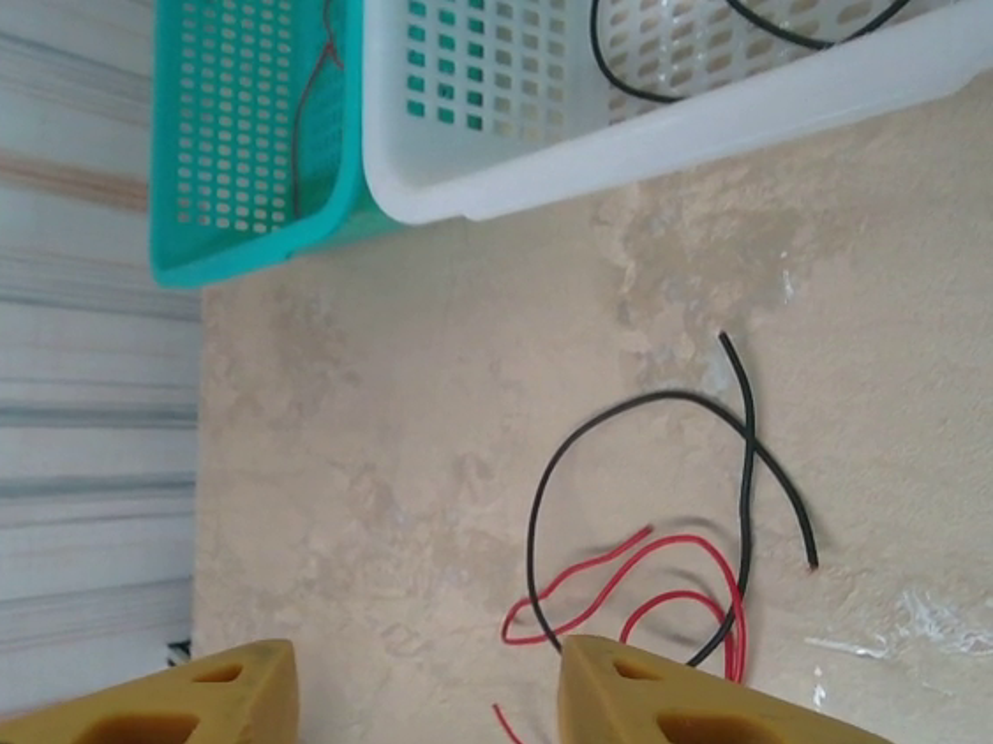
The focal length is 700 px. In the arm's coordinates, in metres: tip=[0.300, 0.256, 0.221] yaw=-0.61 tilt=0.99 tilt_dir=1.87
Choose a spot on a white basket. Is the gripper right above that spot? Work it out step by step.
White basket: pixel (496, 119)
Going straight down, the gripper lands at: (921, 553)
Offset right in the picture ≈ -0.133 m
Offset up in the picture ≈ 0.179 m
Picture right, in the arm's axes = (cos(yaw), sin(yaw)) = (cos(-0.61), sin(-0.61)) = (0.820, -0.573)
Picture up, in the arm's axes = (-sin(yaw), cos(yaw)) = (0.573, 0.820)
Move = offset right × picture right + offset up × picture up = -0.133 × (0.820, -0.573) + 0.179 × (0.573, 0.820) = (-0.006, 0.223) m
Target = tip + move = (0.300, 0.256) + (-0.006, 0.223) = (0.294, 0.479) m
Distance to move = √((-0.006)² + 0.223²) = 0.223 m
Lined up (within 0.02 m)? 0.223 ≥ 0.02, so no
